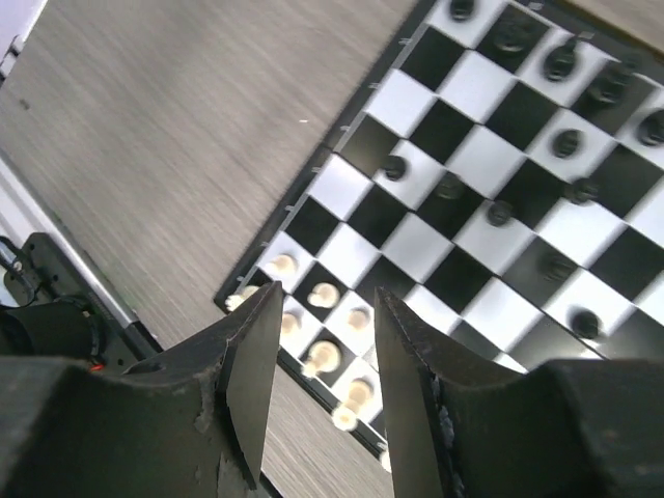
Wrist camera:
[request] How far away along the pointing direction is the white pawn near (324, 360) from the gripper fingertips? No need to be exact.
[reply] About 3 cm.
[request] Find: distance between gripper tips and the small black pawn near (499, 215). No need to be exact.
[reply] About 13 cm.
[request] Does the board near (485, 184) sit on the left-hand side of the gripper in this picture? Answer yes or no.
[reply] No.
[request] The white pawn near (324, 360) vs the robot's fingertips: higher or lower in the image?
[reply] Lower.
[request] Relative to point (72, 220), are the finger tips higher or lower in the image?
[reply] Lower.
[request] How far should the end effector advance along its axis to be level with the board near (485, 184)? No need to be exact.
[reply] About 10 cm.
